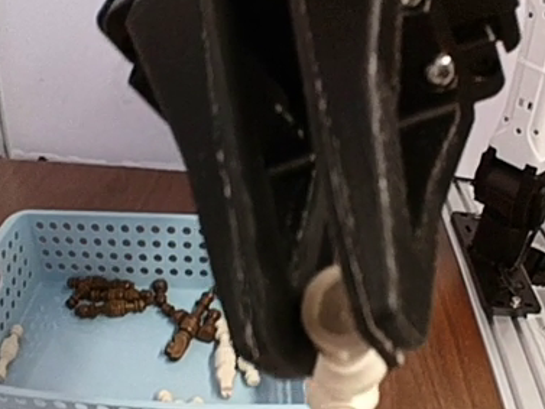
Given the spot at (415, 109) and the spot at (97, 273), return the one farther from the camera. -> spot at (97, 273)
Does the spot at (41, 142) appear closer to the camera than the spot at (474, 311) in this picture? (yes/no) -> no
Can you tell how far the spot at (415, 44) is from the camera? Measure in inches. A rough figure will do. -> 4
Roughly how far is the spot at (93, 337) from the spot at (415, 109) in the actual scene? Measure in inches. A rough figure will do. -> 15
